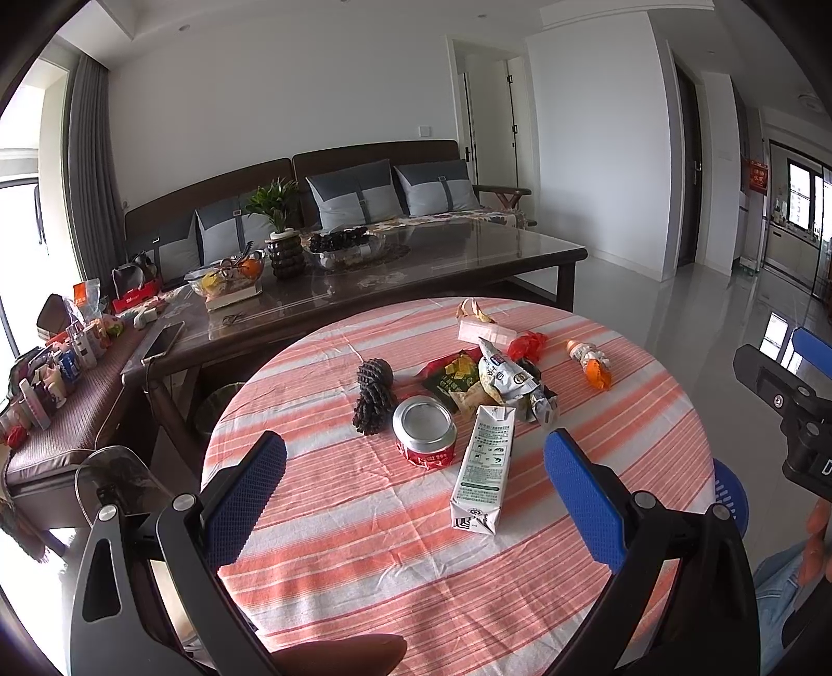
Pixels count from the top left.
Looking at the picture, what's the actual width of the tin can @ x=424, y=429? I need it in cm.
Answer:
5.9cm
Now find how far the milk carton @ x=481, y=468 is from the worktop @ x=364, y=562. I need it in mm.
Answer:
128mm
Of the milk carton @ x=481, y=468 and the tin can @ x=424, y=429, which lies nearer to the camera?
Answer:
the milk carton
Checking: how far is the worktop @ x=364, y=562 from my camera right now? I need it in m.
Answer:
0.222m
